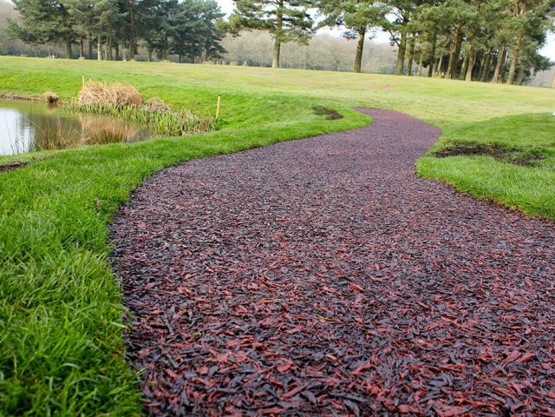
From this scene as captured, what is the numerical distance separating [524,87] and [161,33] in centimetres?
4903

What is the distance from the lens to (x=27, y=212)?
3.47 meters

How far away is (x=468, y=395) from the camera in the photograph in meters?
1.92

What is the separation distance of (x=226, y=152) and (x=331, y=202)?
374 centimetres

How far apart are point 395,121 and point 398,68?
115ft

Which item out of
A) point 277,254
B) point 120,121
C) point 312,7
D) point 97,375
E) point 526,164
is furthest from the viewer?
point 312,7

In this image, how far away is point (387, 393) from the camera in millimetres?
1901

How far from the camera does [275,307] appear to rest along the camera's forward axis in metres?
2.56

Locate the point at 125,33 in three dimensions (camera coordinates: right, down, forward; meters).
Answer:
(-21.32, -24.48, 54.22)

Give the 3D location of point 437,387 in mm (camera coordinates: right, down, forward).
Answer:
(809, 906, 1957)

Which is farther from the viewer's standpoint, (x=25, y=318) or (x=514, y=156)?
(x=514, y=156)

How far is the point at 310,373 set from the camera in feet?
6.56

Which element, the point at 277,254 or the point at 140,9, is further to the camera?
the point at 140,9

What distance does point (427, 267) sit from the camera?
3.35 meters

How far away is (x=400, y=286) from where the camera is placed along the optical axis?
2961 millimetres

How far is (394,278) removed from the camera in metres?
3.08

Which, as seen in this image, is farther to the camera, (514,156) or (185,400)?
(514,156)

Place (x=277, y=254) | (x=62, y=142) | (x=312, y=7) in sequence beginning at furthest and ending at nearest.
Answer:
(x=312, y=7), (x=62, y=142), (x=277, y=254)

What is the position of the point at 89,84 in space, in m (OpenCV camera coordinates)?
(-8.86, -5.83, 18.27)

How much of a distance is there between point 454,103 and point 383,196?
24.6m

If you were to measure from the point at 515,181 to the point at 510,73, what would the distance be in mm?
47998

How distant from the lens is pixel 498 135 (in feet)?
40.3

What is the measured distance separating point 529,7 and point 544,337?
5631 centimetres
